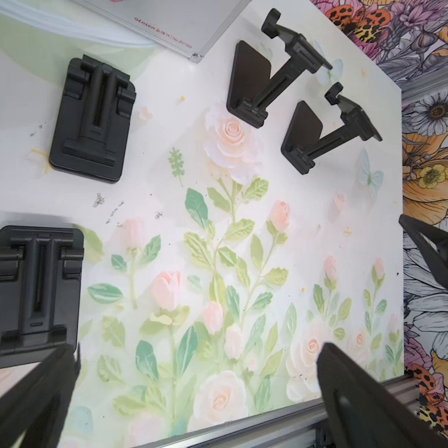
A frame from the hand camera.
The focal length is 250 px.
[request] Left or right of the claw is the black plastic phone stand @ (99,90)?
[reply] left
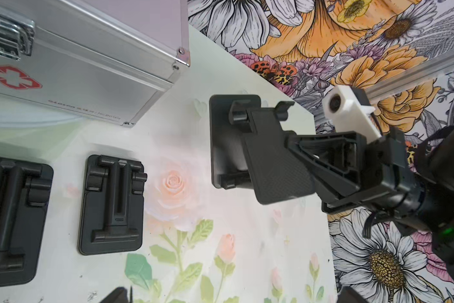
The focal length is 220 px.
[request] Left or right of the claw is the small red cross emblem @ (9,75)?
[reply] left
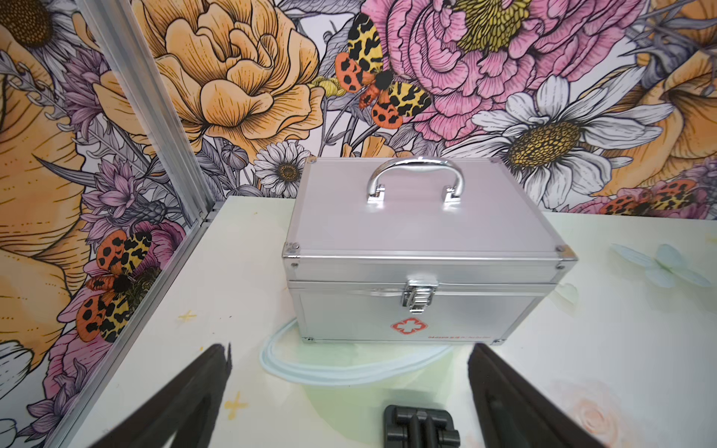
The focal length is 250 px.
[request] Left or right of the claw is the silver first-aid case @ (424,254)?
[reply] right
